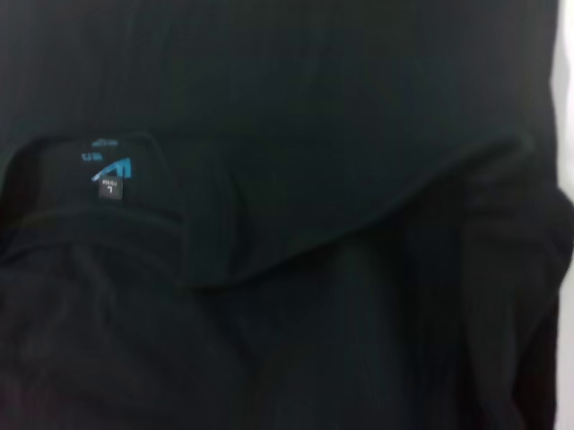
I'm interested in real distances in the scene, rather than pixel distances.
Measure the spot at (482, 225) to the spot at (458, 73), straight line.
0.079 metres
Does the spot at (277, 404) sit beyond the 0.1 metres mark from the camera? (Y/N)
Y
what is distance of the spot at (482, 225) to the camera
0.236 metres
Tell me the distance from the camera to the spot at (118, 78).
0.371 metres
